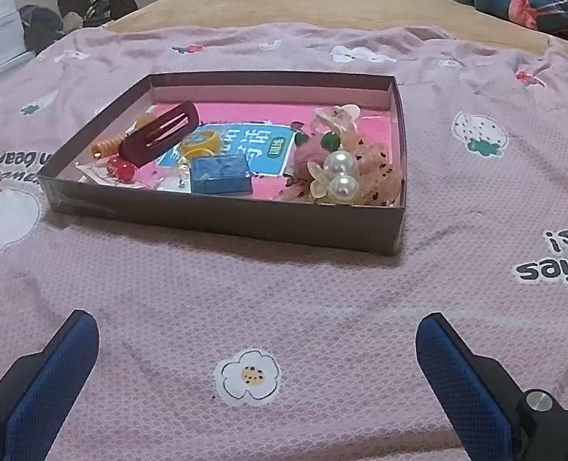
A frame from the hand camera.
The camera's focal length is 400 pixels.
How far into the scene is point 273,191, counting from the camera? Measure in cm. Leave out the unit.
31.5
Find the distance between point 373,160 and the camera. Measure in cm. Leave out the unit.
28.6
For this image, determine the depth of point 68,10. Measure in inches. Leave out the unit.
70.2
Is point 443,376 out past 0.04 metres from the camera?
Yes
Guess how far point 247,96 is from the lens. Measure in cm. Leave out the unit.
43.9
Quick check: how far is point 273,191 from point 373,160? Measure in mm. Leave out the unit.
84
